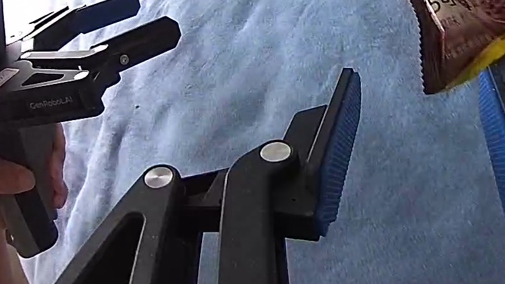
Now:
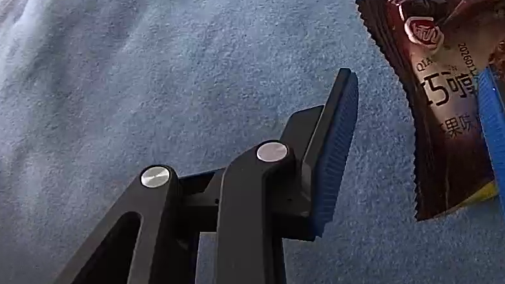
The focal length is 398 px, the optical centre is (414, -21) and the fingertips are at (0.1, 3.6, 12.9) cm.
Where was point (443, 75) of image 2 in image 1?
[444, 1]
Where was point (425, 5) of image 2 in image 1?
out of view
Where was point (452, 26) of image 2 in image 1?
out of view
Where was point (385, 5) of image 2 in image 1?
out of view
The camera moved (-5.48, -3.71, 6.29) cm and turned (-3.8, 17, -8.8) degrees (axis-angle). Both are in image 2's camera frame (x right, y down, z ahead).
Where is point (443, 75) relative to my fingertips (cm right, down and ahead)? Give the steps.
Match in image 1: (444, 1)
Lens distortion: small
With the camera's turn undone = (444, 1) rotated by (3.8, -17, 8.8) degrees = (323, -30)
Shift in x = 323 - 443 = -120 px
Pixels from centre = 323 - 414 = -91 px
Depth = (focal length * move right - pixels from centre * move ahead) / shift = (398 * (-5.48) - (-91) * 6.29) / (-120) = (-2181.04 - (-572.39)) / (-120) = -1608.65 / (-120) = 13.4 cm
Right of the camera = (x - centre x) * depth / focal length = (443 - 414) * 13.4 / 398 = 1.0 cm
Down from the camera = (y - centre y) * depth / focal length = (75 - (-21)) * 13.4 / 398 = 3.2 cm
From the fingertips = (right, down, depth) - fingertips = (1.0, 3.2, 13.4) - (0.1, 3.6, 12.9) = (0.9, -0.4, 0.5) cm
Is that point where the fingertips would close? maybe
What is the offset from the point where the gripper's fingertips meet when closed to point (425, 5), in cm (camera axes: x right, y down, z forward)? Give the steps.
Match in image 1: out of view, so can't triangulate
Depth by eye ≈ 13.6 cm
Right of the camera = (x - centre x) * depth / focal length = (425 - 414) * 13.6 / 398 = 0.4 cm
Down from the camera = (y - centre y) * depth / focal length = (5 - (-21)) * 13.6 / 398 = 0.9 cm
From the fingertips = (right, down, depth) - fingertips = (0.4, 0.9, 13.6) - (0.1, 3.6, 12.9) = (0.3, -2.7, 0.7) cm
Is that point where the fingertips would close? no
